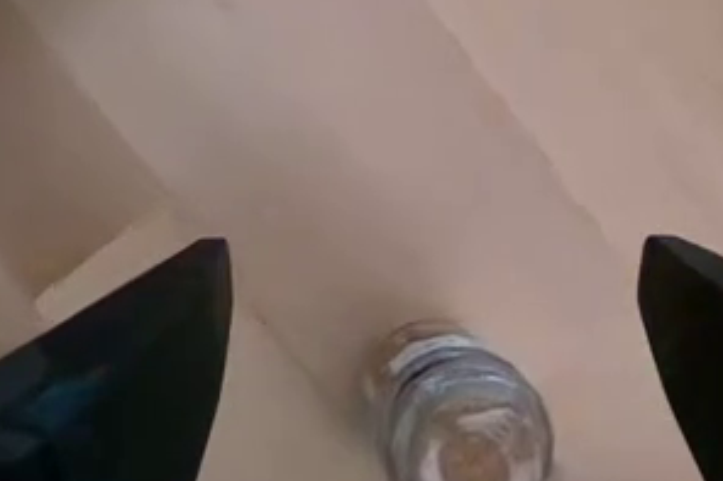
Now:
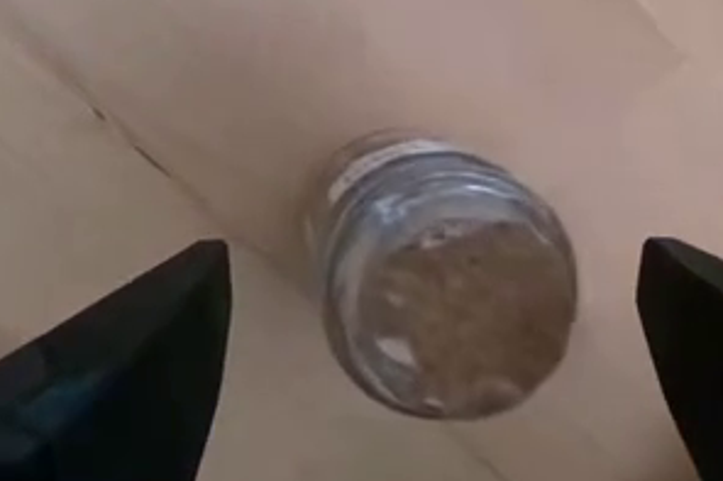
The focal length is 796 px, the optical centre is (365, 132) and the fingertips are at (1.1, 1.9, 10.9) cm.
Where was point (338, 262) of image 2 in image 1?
[396, 422]
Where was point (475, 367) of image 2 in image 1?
out of view
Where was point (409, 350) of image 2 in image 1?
out of view
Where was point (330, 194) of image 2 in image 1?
[391, 365]
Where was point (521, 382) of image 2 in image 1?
out of view
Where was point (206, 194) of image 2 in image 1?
[300, 355]
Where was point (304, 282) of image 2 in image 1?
[368, 430]
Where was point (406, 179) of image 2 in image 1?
[447, 366]
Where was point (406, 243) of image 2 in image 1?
[443, 412]
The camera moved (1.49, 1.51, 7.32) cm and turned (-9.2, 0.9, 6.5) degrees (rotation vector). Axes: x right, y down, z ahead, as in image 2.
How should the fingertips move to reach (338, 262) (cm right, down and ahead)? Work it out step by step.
Same point in image 1: (396, 422)
Lens distortion: small
Without the rotation = (396, 422) rotated by (9.2, -0.9, -6.5) degrees = (407, 280)
Parallax in x = 407 - 338 = 69 px
Pixels from centre = 407 - 365 = 42 px
Depth = (focal length * move right - pixels from centre * move ahead) / parallax = (796 * 1.49 - 42 * 7.32) / 69 = (1186.04 - 307.44) / 69 = 878.6 / 69 = 12.7 cm
Right of the camera = (x - centre x) * depth / focal length = (338 - 365) * 12.7 / 796 = -0.4 cm
Down from the camera = (y - centre y) * depth / focal length = (262 - 132) * 12.7 / 796 = 2.1 cm
Offset = (right, down, depth) - fingertips = (-0.4, 2.1, 12.7) - (1.1, 1.9, 10.9) = (-1.5, 0.2, 1.8) cm
Between the fingers? no
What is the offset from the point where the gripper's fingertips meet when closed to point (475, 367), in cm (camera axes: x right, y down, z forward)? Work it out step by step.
Same point in image 1: out of view, so can't triangulate
Estimated depth: about 11.7 cm
Right of the camera = (x - centre x) * depth / focal length = (475 - 365) * 11.7 / 796 = 1.6 cm
Down from the camera = (y - centre y) * depth / focal length = (367 - 132) * 11.7 / 796 = 3.5 cm
Offset = (right, down, depth) - fingertips = (1.6, 3.5, 11.7) - (1.1, 1.9, 10.9) = (0.5, 1.6, 0.8) cm
Between the fingers? maybe
